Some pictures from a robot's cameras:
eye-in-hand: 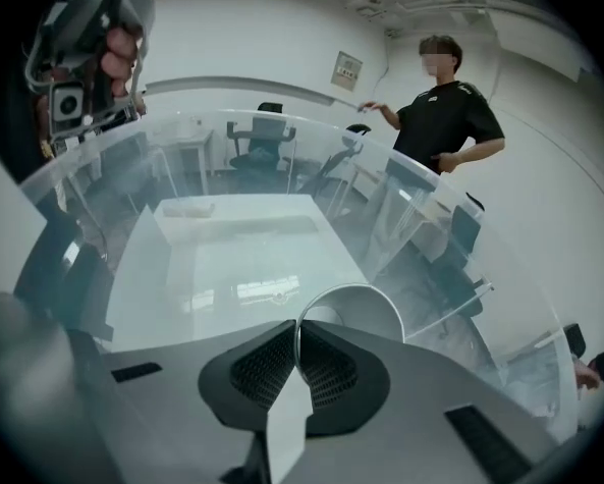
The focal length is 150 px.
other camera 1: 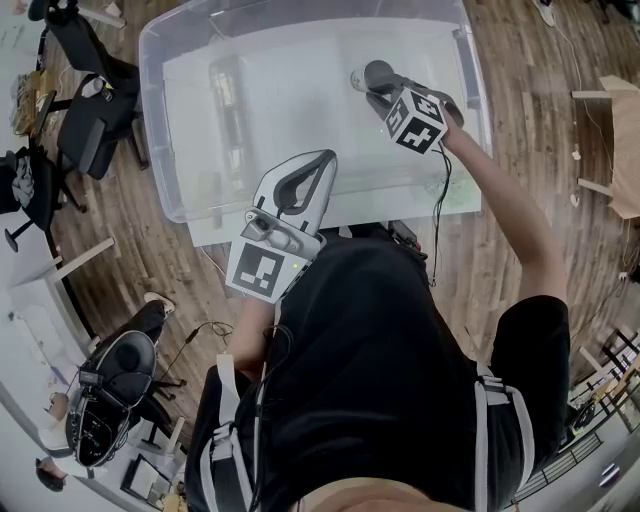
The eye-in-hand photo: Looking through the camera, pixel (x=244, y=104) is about 156.4 cm away.
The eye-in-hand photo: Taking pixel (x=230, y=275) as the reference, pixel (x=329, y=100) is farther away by 149.8 cm.
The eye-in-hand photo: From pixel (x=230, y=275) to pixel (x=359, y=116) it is 313.4 cm.
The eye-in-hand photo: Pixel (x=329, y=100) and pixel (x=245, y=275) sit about 275.6 cm from each other.
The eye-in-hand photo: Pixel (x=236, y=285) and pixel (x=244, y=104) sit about 236.4 cm from each other.
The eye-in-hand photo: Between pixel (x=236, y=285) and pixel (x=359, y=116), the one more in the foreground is pixel (x=236, y=285).
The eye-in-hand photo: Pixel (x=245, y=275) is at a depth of 35.9 cm.
